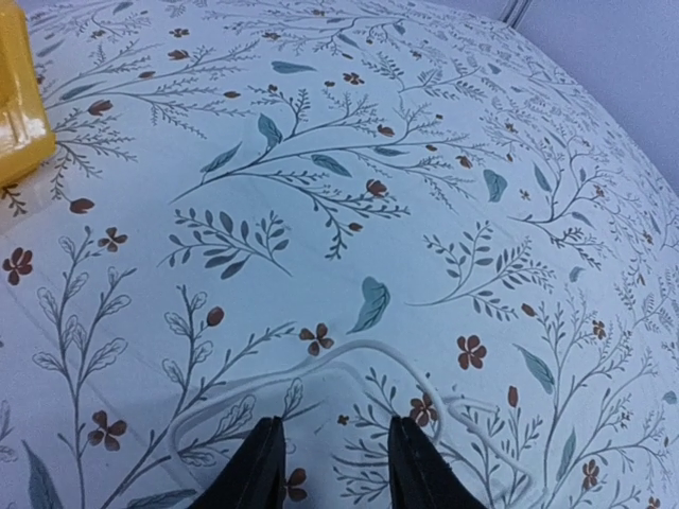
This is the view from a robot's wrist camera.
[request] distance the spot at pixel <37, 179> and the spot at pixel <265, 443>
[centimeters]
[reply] The distance is about 16.1 centimeters.
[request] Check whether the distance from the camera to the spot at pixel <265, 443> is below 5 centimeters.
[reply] no
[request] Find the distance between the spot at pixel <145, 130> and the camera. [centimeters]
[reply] Roughly 16.6 centimeters.
